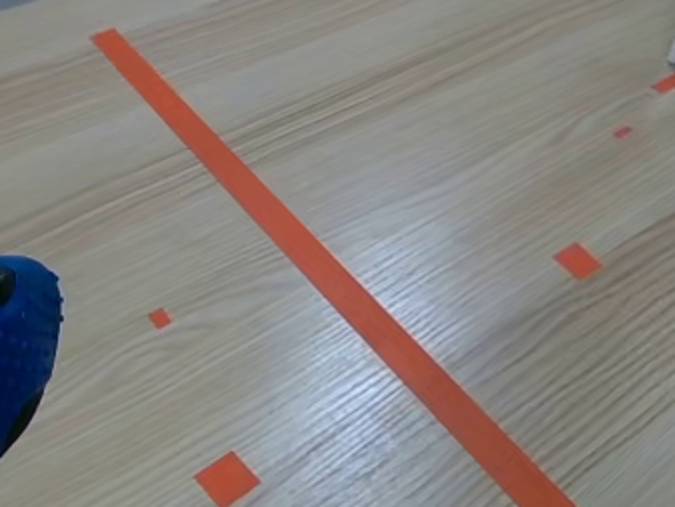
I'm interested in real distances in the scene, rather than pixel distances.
Operator: The point at (x=114, y=32) from the point at (x=300, y=474), distance?
Robot: Roughly 345 millimetres.
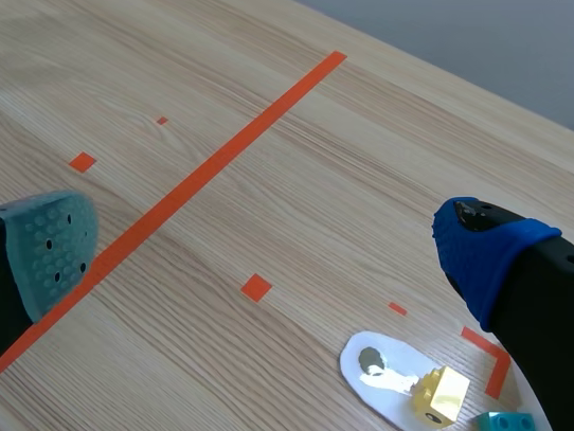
Operator: The point at (x=305, y=346) from the point at (x=24, y=189), distance?
Robot: Roughly 293 millimetres.
